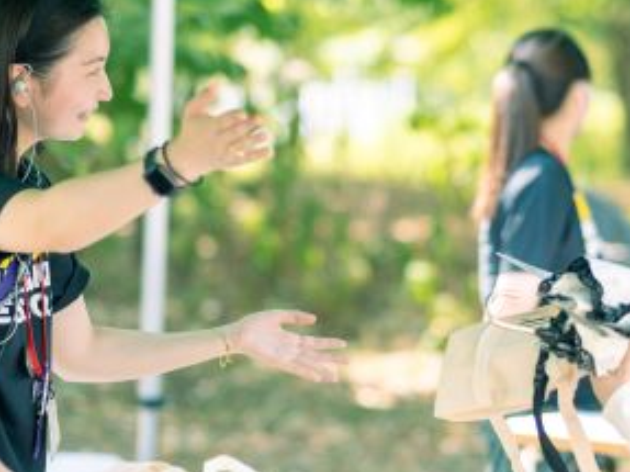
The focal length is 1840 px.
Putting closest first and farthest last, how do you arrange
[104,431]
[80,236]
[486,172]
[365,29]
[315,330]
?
[80,236] < [486,172] < [104,431] < [315,330] < [365,29]

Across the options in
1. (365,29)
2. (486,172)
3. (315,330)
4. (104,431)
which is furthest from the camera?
(365,29)

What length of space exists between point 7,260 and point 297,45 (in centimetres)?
922

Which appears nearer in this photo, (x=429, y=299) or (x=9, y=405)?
(x=9, y=405)

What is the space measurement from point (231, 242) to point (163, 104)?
646 centimetres

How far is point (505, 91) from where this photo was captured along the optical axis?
4.84 meters

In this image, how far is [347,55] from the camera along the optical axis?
14.6 meters

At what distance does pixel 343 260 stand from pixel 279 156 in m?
0.86

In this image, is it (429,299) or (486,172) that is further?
(429,299)

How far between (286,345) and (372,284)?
909 centimetres

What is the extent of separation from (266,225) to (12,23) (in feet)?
29.8

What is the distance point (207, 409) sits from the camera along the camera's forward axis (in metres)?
9.72

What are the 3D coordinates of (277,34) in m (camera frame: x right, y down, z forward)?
(-0.17, -0.91, 8.40)

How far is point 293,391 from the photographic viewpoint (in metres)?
10.2

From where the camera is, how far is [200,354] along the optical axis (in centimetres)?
310

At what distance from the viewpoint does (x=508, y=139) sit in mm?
4819

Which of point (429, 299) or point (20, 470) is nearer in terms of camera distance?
point (20, 470)

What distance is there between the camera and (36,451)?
295 centimetres

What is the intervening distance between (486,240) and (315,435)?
455 cm

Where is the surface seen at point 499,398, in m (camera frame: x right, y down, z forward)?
(0.28, 0.24, 2.74)

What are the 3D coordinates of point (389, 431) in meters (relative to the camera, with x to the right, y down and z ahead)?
(0.38, 1.00, 9.36)

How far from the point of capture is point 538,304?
2.65m

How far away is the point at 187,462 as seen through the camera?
8.65 metres
